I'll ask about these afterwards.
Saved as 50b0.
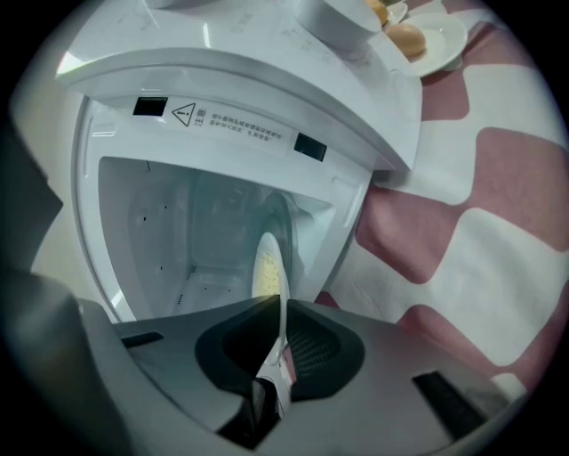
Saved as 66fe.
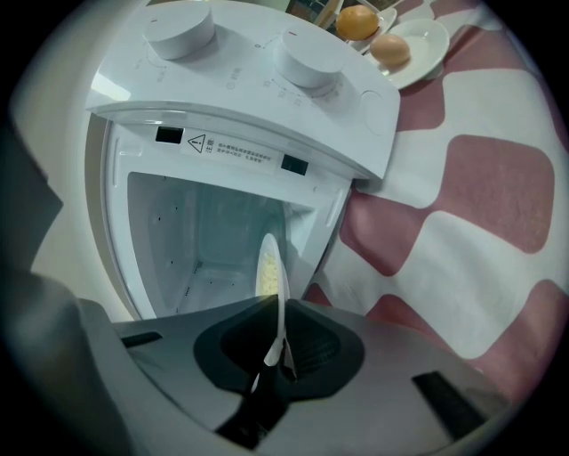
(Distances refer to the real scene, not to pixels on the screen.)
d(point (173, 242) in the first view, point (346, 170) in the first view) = 12.8 inches
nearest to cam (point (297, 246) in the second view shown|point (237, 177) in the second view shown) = Point (237, 177) in the second view shown
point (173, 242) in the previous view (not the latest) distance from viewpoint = 9.3 inches
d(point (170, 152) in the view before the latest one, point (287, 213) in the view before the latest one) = 5.4 inches
